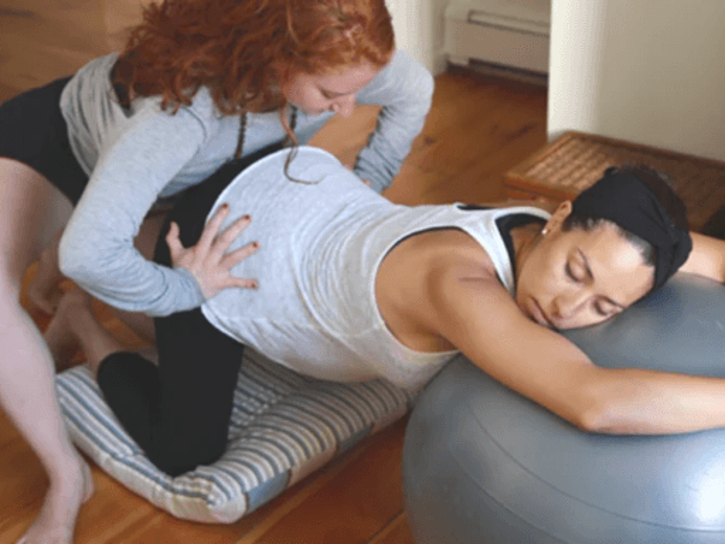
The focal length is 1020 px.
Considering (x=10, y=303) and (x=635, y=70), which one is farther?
(x=635, y=70)

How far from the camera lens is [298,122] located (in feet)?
5.64

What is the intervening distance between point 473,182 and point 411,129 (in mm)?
595

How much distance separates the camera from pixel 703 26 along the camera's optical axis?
2.08 metres

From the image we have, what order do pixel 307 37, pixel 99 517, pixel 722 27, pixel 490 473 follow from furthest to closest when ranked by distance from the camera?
pixel 722 27 → pixel 99 517 → pixel 307 37 → pixel 490 473

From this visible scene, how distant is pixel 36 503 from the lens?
5.55 ft

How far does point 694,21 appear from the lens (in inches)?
82.1

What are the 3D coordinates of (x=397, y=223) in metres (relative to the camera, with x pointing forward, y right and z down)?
(1.48, 0.05, -0.07)

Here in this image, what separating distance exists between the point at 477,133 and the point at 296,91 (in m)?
1.35

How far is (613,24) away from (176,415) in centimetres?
126

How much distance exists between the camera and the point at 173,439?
65.6 inches

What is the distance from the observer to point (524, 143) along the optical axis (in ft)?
8.82

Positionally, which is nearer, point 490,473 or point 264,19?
point 490,473

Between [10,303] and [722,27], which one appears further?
[722,27]

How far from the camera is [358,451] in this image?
1768 millimetres

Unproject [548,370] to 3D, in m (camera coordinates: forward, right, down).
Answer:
(1.16, 0.21, 0.11)

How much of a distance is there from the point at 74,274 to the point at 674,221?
32.2 inches

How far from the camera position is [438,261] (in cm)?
134

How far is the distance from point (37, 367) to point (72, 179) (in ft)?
1.08

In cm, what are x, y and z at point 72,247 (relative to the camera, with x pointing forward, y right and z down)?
(143, -40, -3)

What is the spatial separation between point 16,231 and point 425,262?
0.66 metres

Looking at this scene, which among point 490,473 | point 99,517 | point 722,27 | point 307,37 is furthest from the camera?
point 722,27

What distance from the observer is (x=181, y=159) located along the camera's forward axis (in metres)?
1.52
